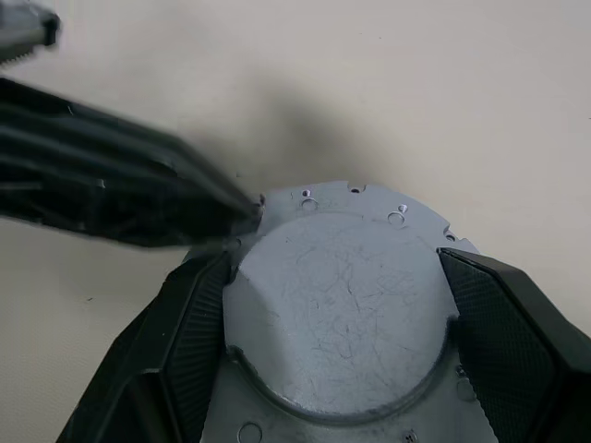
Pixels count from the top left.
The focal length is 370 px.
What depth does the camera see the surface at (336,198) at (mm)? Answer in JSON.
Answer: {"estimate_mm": 113}
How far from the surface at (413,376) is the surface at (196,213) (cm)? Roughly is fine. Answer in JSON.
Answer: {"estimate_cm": 6}
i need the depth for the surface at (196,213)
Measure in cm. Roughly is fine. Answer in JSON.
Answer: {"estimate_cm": 9}
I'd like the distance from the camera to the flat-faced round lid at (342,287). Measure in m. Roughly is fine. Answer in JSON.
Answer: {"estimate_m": 0.09}
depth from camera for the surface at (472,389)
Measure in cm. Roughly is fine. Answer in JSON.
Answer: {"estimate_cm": 8}
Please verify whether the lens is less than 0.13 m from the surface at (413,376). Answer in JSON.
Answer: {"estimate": true}
